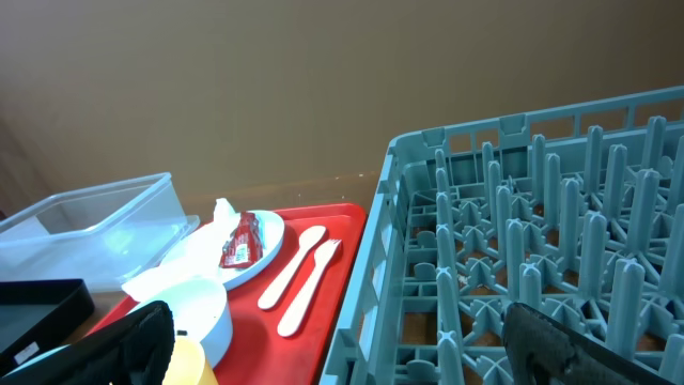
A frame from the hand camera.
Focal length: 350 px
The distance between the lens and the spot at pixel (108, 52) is 66.1 cm.
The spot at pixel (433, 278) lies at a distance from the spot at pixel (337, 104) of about 36.7 cm.
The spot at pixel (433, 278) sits 33.6 cm from the camera.
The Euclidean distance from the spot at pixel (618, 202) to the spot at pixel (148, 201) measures 60.8 cm.
